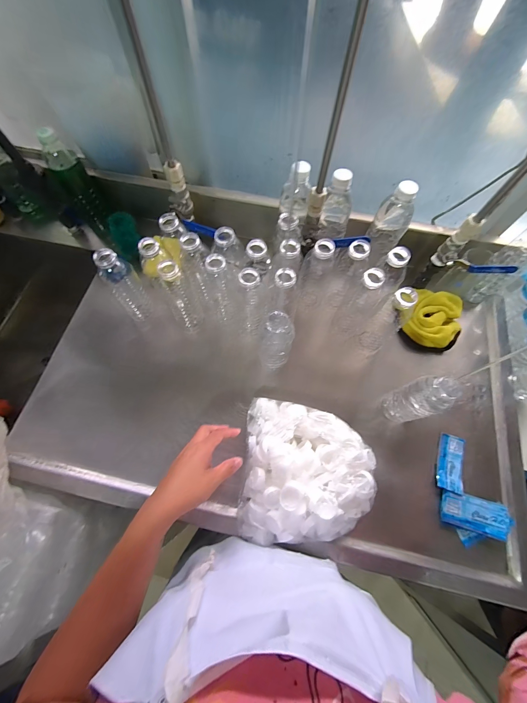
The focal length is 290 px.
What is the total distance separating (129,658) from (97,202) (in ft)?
2.542

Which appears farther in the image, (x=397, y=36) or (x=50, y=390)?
(x=397, y=36)

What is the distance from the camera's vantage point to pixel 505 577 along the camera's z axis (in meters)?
0.440

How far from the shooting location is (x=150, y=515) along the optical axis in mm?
328

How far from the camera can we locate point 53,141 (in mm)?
525

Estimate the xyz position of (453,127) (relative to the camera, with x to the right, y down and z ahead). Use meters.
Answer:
(0.709, -0.834, 1.069)

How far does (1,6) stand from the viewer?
606 mm

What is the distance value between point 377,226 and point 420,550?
0.565 m

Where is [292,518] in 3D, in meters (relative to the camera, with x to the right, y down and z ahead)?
(0.041, 0.236, 0.405)

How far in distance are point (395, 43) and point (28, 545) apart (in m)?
2.349

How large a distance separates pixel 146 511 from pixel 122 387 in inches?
11.90

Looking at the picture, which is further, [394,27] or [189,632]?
[394,27]

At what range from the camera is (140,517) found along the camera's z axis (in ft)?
1.101

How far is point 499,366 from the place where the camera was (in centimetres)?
56.4

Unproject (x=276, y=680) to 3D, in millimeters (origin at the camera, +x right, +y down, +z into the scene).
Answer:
(9, 229, 199)

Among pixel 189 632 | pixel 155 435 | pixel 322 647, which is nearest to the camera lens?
pixel 322 647

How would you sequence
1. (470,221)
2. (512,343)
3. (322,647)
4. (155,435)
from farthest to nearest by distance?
(512,343)
(155,435)
(470,221)
(322,647)

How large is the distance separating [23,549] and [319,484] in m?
0.428

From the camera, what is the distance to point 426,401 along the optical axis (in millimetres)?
410

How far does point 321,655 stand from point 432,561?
38.1cm

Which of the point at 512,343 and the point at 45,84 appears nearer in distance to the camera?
the point at 512,343

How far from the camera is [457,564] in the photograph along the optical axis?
1.486ft

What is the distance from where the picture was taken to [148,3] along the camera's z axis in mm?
458
